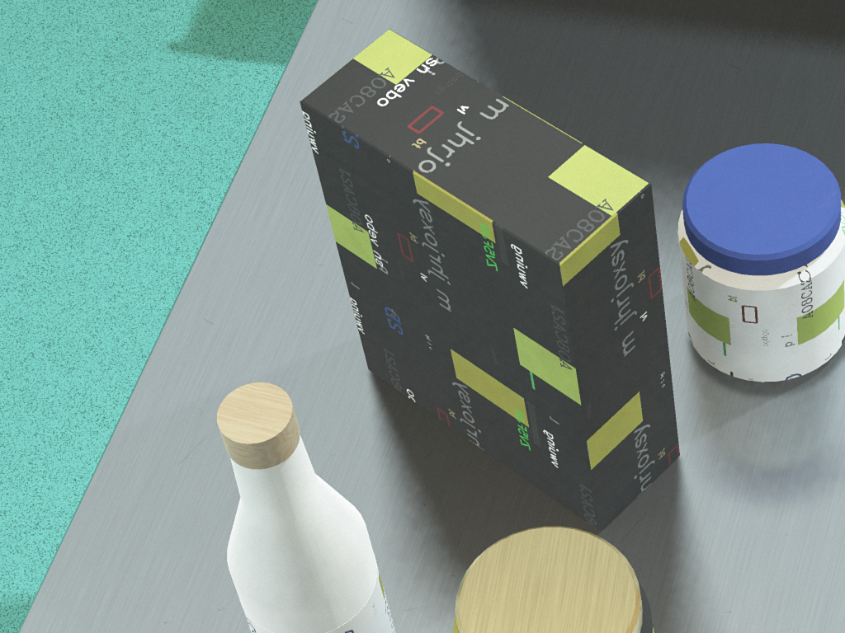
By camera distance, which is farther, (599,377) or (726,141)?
(726,141)

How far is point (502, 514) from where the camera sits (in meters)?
1.20

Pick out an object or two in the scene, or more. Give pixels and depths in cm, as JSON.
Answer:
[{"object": "jar", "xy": [763, 262], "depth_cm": 115.9}]

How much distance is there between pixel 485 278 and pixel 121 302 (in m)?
1.39

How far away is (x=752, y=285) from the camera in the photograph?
1170mm

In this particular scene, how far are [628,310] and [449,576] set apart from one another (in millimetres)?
172

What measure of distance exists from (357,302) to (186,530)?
14.0cm

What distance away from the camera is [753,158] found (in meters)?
1.20

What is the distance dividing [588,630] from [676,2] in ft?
1.66

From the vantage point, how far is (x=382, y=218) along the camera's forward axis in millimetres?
1137

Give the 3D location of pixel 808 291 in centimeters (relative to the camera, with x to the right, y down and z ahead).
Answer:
(18.3, -1.2, 117.6)

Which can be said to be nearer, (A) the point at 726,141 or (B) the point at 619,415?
(B) the point at 619,415

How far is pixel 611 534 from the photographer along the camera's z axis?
1.19 metres

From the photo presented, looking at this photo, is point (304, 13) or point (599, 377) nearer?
point (599, 377)

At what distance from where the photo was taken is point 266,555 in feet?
3.30

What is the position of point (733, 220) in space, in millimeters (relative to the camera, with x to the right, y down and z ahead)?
(147, -45, 1173)

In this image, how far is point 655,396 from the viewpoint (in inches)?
45.62

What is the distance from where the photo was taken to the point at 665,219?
1308 millimetres
